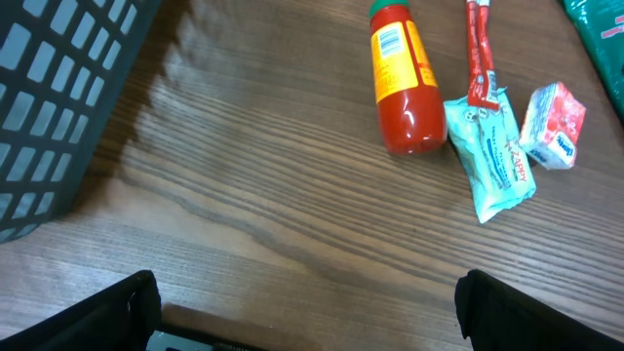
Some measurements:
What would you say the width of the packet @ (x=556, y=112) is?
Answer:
Best guess: 5.6 centimetres.
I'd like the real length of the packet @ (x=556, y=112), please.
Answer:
About 8.4 centimetres.
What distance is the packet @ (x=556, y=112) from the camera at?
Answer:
It's roughly 30.6 centimetres from the lens.
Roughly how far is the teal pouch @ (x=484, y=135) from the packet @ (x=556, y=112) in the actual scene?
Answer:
approx 7.2 centimetres
